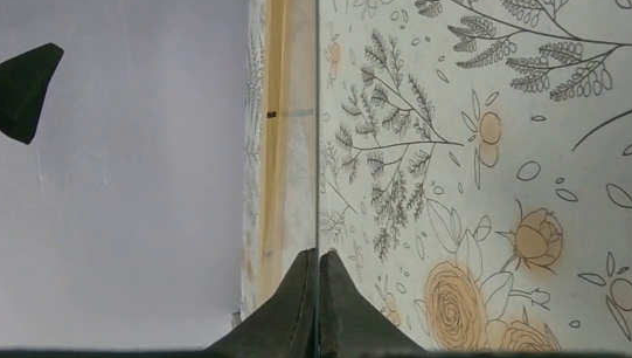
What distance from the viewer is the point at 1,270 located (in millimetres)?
580

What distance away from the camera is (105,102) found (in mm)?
533

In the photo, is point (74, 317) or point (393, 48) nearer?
point (393, 48)

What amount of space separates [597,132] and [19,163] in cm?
56.1

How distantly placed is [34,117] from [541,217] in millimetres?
375

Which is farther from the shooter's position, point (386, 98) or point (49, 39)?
point (49, 39)

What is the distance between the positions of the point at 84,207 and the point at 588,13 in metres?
0.57

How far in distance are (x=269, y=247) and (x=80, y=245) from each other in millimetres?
275

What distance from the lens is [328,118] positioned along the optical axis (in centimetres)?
29.6

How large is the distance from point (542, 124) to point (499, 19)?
37 millimetres

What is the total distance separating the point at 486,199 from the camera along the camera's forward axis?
165mm

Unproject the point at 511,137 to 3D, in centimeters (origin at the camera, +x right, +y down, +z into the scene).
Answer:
(5.9, -1.2, 15.2)

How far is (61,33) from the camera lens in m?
0.49

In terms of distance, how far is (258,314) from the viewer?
0.310ft

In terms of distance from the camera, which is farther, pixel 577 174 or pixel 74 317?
pixel 74 317

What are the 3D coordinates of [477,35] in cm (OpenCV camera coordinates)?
(5.2, -4.6, 16.5)

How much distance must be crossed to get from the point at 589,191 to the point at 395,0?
122 millimetres

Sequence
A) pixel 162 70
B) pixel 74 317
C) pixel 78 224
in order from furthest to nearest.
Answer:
pixel 74 317
pixel 78 224
pixel 162 70

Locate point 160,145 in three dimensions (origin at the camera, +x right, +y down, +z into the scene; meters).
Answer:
(-0.175, -0.037, 0.572)

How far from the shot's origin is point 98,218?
1.933ft

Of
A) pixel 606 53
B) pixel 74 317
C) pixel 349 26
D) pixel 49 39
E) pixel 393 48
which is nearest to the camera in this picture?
pixel 606 53

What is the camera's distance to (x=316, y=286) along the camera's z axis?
0.11 m

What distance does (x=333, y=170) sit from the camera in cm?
29.6
